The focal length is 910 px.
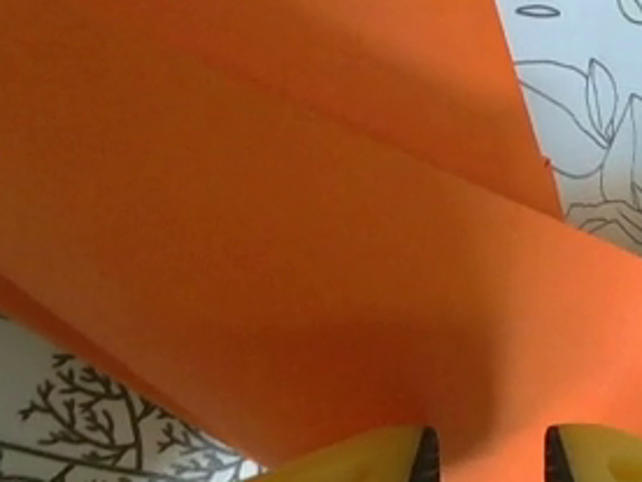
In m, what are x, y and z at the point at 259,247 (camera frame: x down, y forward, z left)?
(0.000, 0.085, 0.005)

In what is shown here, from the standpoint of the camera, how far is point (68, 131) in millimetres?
77

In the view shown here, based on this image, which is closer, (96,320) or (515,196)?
(96,320)

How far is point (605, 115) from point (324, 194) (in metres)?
0.060

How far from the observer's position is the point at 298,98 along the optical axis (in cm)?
9.0

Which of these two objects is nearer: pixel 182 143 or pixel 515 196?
pixel 182 143

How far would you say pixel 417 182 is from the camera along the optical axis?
0.283ft

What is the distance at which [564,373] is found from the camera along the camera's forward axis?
101 millimetres

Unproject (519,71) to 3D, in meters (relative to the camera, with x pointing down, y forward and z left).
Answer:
(-0.022, 0.116, -0.026)

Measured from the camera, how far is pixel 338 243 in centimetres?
8.7

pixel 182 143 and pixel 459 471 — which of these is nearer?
pixel 182 143

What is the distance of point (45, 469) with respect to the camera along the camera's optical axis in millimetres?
96

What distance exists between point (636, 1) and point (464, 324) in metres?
0.061

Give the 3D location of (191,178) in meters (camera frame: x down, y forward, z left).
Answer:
(-0.006, 0.081, 0.011)

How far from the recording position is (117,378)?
0.097m

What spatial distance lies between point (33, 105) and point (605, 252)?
0.193 feet

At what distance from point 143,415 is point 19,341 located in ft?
0.051

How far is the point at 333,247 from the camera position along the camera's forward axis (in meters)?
0.087

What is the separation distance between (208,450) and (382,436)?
0.025 meters

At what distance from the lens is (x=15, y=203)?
0.257ft
